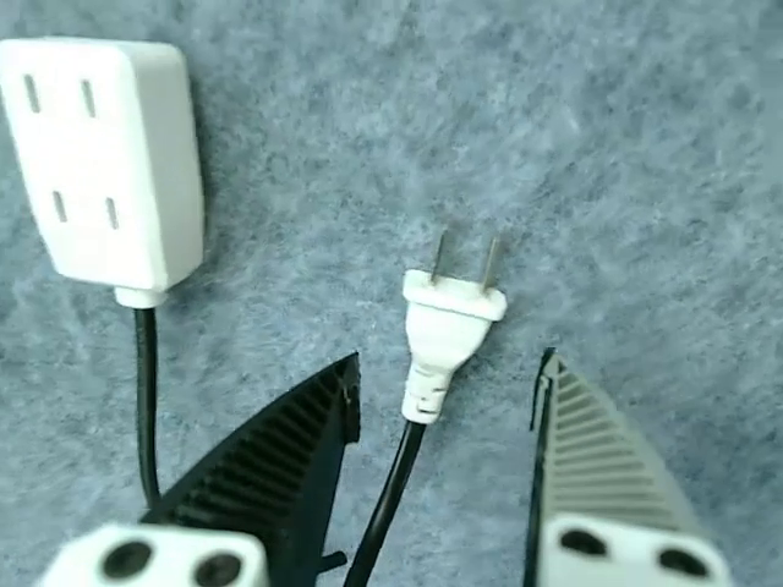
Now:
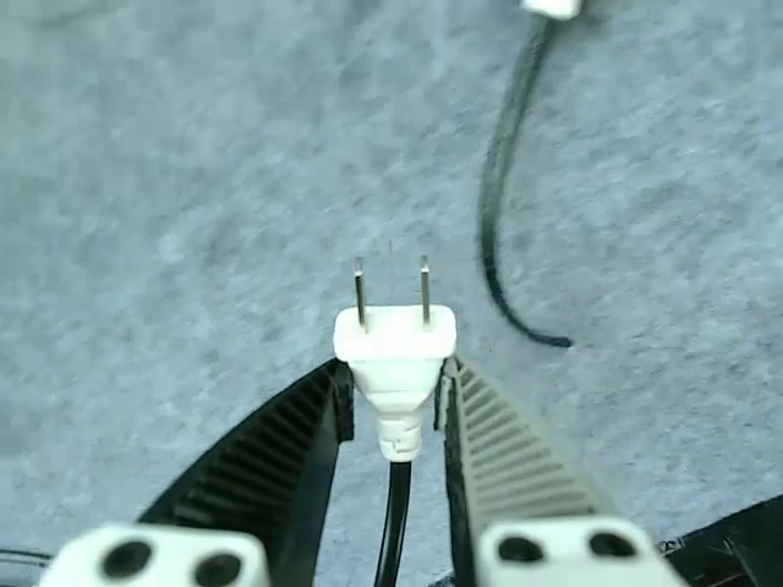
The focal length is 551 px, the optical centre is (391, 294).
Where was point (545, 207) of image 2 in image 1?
hidden
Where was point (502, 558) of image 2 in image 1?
on the gripper
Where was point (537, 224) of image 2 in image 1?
hidden
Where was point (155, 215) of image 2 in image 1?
out of view
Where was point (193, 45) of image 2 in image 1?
out of view
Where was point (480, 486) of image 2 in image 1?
on the gripper
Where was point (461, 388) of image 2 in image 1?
on the gripper
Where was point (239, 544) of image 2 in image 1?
on the gripper
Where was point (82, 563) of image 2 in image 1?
on the gripper
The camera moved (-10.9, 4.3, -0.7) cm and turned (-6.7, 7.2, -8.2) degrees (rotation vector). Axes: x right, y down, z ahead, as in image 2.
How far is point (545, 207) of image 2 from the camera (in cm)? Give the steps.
Match in image 1: hidden, so can't triangulate
Estimated depth ~ 17.2 cm
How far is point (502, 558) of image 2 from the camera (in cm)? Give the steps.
Match in image 1: it moves with the camera, so can't triangulate
Estimated depth ~ 7.4 cm
